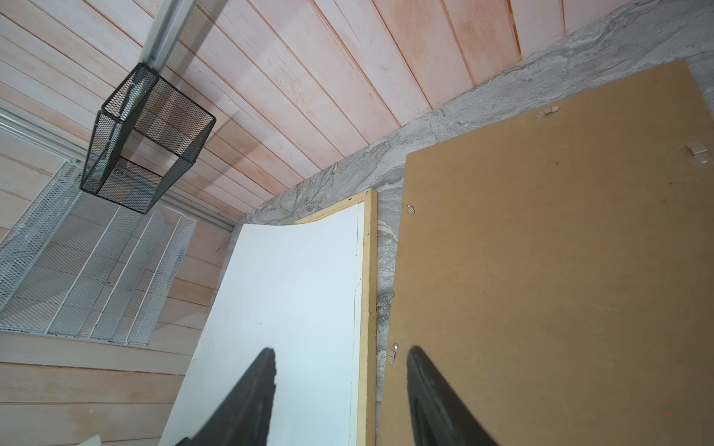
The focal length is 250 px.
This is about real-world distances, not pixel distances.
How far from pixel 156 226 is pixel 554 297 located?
83.1 centimetres

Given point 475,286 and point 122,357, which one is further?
point 122,357

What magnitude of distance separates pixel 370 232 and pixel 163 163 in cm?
59.3

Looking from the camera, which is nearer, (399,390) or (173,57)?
(399,390)

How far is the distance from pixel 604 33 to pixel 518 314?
34.3cm

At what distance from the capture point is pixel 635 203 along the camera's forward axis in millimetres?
229

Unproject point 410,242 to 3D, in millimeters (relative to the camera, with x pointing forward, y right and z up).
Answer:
(372, 106, -34)

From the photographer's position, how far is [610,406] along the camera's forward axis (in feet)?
0.634

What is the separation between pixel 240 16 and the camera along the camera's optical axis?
37.9 centimetres

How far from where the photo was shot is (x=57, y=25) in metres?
0.418

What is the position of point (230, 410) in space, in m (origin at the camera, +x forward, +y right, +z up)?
(0.065, -0.028, -0.047)

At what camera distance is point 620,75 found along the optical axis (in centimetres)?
27.9

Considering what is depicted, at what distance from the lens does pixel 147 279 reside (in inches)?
25.91

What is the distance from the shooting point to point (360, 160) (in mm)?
542

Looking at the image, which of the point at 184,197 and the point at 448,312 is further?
the point at 184,197

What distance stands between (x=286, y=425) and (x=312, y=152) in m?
0.492

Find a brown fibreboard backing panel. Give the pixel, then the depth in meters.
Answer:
[560, 270], 0.245 meters

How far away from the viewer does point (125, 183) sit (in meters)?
0.615
